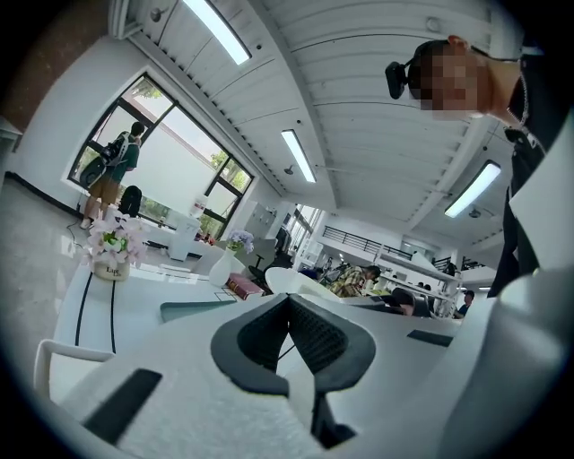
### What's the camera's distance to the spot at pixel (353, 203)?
around 10.7 feet

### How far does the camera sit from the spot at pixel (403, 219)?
around 8.9 feet

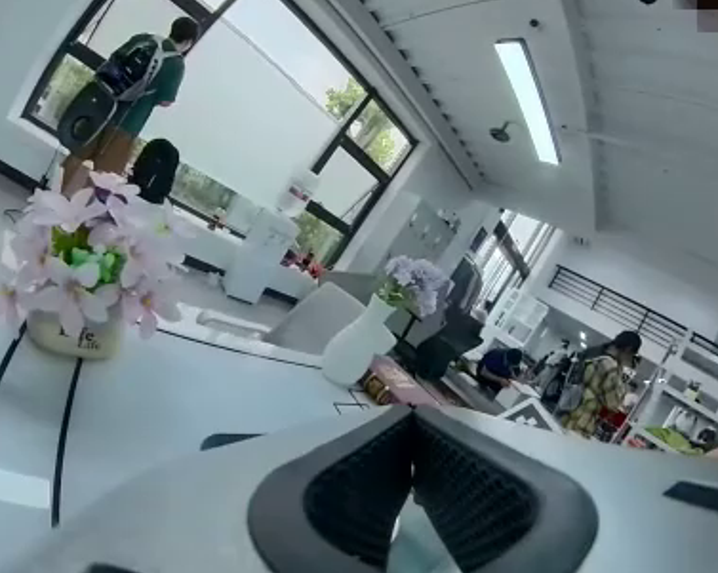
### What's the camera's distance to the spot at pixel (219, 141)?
around 8.2 feet

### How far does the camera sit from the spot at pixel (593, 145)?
around 5.5 feet

